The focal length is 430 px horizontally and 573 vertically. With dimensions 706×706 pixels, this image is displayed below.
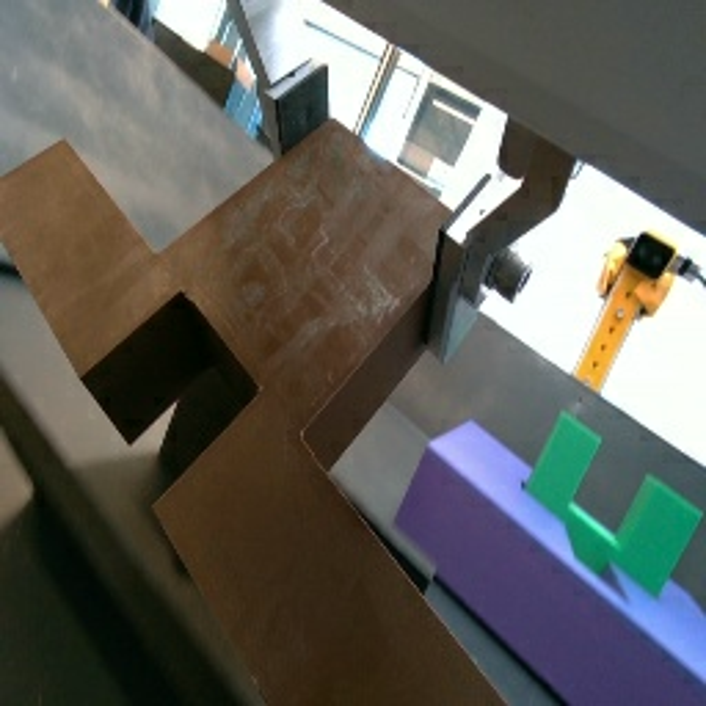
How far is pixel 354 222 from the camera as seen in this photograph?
4.71 inches

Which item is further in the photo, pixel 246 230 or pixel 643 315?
pixel 643 315

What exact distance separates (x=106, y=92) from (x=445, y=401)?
0.445 metres

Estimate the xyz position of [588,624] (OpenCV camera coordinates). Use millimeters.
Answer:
(133, 112, 233)

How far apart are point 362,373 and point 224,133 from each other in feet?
1.537

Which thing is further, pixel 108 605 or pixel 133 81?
pixel 133 81

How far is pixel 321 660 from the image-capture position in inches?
3.17

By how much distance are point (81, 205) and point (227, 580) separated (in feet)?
0.316

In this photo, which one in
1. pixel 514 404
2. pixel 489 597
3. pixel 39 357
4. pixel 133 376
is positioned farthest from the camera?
pixel 514 404

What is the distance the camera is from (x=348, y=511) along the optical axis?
87 mm

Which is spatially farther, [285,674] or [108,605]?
[108,605]

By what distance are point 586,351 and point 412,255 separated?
558 millimetres

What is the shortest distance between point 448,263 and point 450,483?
18.6 centimetres

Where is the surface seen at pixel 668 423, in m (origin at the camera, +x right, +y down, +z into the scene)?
(0.502, 0.083, 0.660)

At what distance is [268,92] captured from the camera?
12.6 cm

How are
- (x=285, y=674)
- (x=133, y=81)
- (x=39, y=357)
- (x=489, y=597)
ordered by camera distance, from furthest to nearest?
(x=133, y=81)
(x=489, y=597)
(x=39, y=357)
(x=285, y=674)

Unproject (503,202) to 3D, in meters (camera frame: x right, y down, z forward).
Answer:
(0.035, -0.025, 0.095)

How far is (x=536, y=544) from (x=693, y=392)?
584 mm

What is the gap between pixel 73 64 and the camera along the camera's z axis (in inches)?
12.67

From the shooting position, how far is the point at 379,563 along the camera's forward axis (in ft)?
0.271

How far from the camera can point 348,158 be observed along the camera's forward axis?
13.1 cm

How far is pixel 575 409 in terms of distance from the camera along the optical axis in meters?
0.528

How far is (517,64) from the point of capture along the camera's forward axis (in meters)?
0.062
